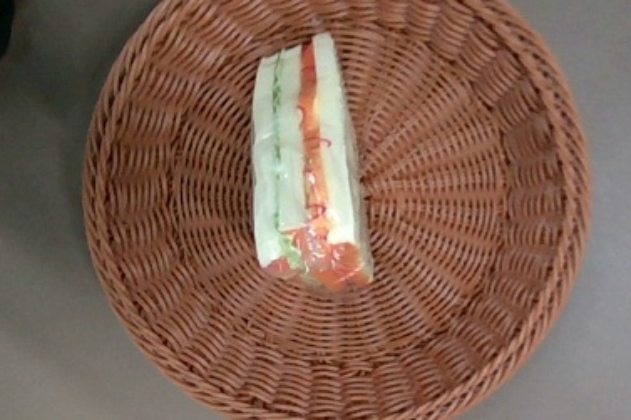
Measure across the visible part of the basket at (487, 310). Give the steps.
Physical size ≈ 29.0 cm
Edge pixels: (84, 189), (589, 189)
Size in the image = 589 - 84 = 505 px
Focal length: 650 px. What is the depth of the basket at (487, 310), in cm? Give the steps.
Distance = focal length · physical size / size in the image = 650 · 29.0 / 505 = 37.3 cm
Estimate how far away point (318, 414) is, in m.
0.407
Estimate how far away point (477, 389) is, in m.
0.392
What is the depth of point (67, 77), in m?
0.420
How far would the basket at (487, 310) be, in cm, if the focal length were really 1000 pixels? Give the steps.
Distance = focal length · physical size / size in the image = 1000 · 29.0 / 505 = 57.4 cm
